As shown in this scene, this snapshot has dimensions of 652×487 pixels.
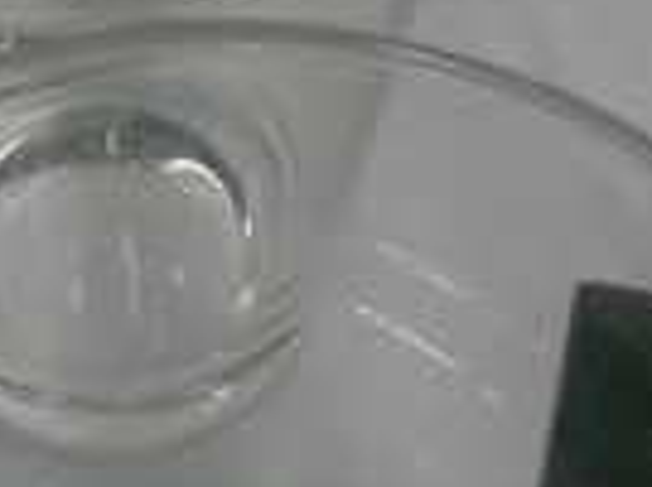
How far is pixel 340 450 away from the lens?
14.0 cm

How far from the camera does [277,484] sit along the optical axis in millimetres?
142

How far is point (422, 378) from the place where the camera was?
0.469 feet

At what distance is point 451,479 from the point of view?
0.449 ft

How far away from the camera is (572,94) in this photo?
0.194 meters

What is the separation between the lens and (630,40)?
20.4cm
